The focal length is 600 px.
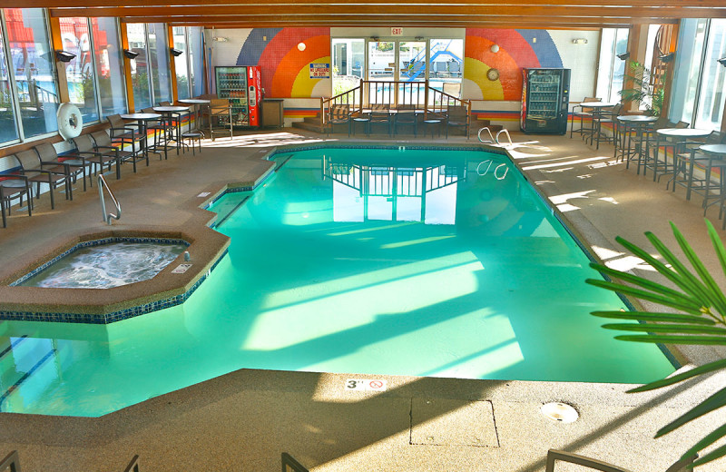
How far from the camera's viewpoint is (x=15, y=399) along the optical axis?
13.1 feet

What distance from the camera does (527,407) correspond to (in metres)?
3.35

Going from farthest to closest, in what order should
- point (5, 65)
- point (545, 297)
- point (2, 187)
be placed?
point (5, 65), point (2, 187), point (545, 297)

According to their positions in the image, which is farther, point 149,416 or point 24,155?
point 24,155

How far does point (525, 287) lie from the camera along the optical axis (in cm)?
589

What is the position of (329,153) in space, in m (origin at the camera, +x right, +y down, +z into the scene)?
(-0.75, -1.86, 13.55)

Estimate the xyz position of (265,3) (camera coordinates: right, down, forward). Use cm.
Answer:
(-121, -288, 738)

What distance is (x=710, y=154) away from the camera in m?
7.47

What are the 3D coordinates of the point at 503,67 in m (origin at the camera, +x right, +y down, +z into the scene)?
(3.67, -4.41, 15.62)

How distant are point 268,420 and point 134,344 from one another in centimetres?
200

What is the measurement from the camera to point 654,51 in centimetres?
1238

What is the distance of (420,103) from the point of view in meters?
16.1

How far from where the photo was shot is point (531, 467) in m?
2.83

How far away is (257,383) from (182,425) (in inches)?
21.3

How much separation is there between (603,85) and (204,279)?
13.2 metres

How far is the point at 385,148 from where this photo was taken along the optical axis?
13.7m

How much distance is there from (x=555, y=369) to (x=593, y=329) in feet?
2.75

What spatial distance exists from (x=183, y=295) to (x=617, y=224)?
488 centimetres

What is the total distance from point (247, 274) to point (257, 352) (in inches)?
64.7

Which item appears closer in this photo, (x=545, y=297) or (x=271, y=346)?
(x=271, y=346)

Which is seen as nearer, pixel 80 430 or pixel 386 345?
pixel 80 430

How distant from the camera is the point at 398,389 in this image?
3539mm

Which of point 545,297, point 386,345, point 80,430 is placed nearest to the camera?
point 80,430
